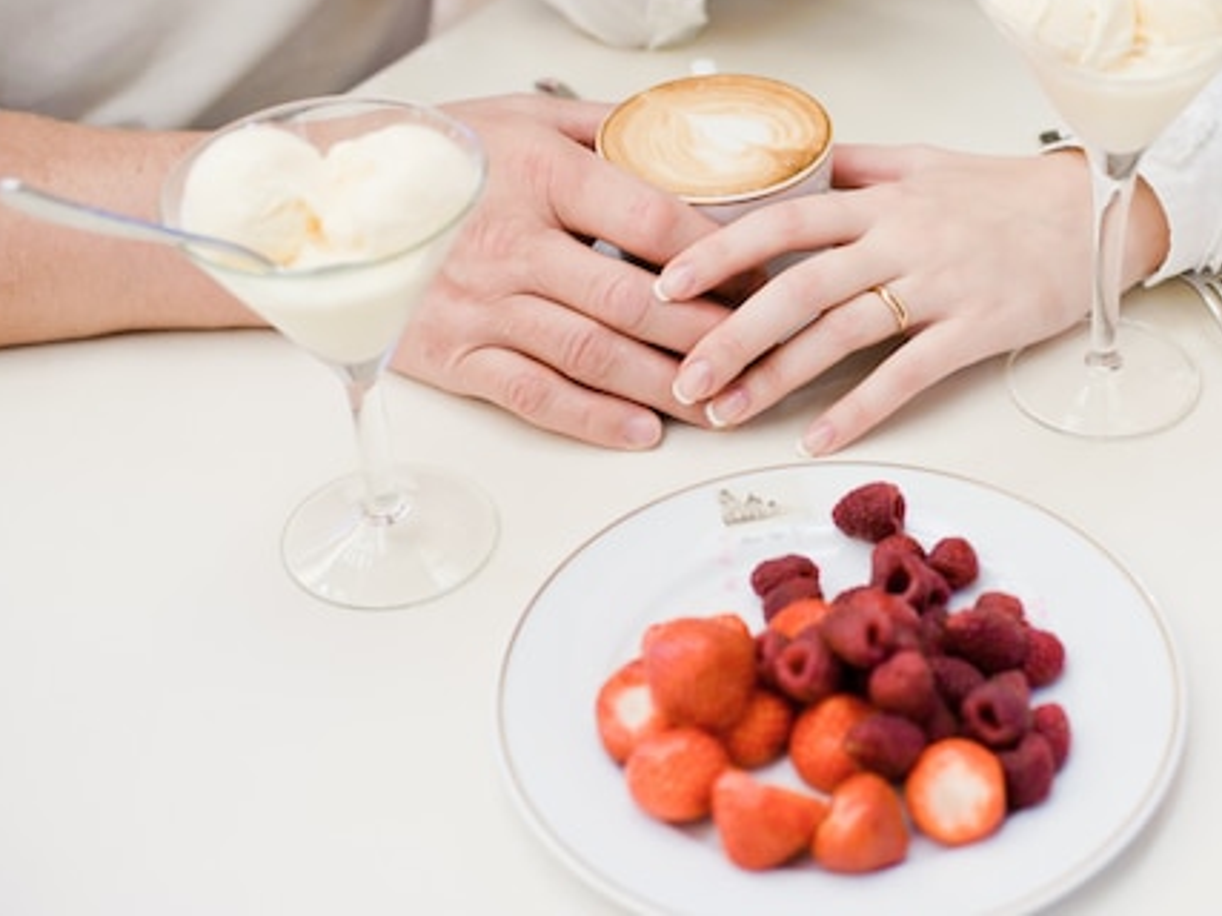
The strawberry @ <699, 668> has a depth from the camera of 74.0 cm.
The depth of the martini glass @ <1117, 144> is 86.2 cm.
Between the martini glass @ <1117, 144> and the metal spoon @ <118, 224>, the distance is 33.4 cm.
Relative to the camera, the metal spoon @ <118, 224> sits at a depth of 72.7 cm.
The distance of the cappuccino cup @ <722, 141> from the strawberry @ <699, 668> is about 26.2 cm.
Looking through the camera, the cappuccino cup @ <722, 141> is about 94.1 cm away.
